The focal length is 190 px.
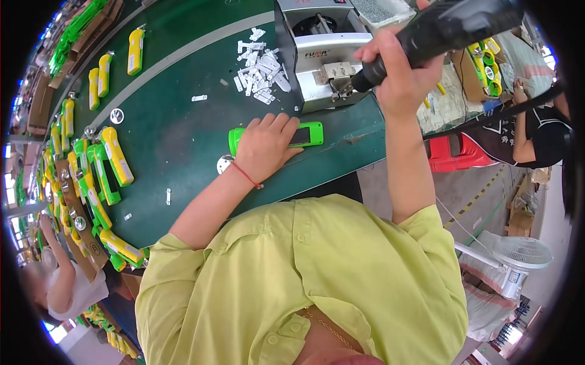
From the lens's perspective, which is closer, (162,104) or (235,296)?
(235,296)

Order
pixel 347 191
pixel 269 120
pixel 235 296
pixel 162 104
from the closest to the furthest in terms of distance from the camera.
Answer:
pixel 235 296 → pixel 269 120 → pixel 162 104 → pixel 347 191

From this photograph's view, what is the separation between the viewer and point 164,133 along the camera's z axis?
33.4cm

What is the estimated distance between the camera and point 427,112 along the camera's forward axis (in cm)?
34.9

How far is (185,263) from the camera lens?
212 millimetres

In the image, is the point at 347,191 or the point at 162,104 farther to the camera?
the point at 347,191

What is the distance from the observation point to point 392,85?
0.131 metres

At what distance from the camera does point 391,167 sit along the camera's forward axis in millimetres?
247

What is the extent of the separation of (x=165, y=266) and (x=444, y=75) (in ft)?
2.505

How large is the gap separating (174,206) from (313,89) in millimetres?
364

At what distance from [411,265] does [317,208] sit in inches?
6.56

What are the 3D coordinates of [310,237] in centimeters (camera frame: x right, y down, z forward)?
(2.6, 7.7, 23.6)

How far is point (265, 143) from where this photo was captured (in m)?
0.269

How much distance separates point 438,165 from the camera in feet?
3.066

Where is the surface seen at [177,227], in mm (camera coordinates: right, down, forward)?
(-185, 79, 255)

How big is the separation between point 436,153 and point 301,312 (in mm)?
1266

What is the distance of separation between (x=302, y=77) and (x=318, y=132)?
100mm

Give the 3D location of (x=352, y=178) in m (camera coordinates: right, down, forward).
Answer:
(0.185, -0.001, 0.539)

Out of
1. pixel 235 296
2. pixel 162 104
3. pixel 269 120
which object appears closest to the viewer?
pixel 235 296

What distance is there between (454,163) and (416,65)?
3.600ft

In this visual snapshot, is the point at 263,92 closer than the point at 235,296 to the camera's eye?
No

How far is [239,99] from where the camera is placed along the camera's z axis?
338mm

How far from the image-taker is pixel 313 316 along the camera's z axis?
15.9 cm
